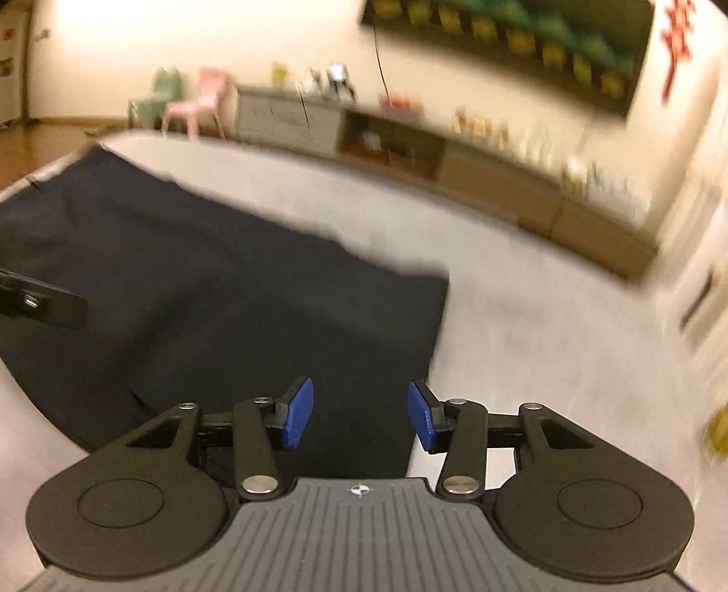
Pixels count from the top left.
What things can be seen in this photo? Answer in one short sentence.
A gripper, a cloth on a table, two small chairs, a counter with items on it and a hanging wall decoration.

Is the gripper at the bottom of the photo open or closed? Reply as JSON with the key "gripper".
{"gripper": "open"}

camera to the point at (523, 328) longer than camera to the point at (559, 268)?
No.

The point at (183, 420) is how far from the camera? Answer in a sentence.
The camera is 7.7 centimetres from the point at (183, 420).

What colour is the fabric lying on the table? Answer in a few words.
Black or very dark

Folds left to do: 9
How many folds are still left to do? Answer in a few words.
9 folds

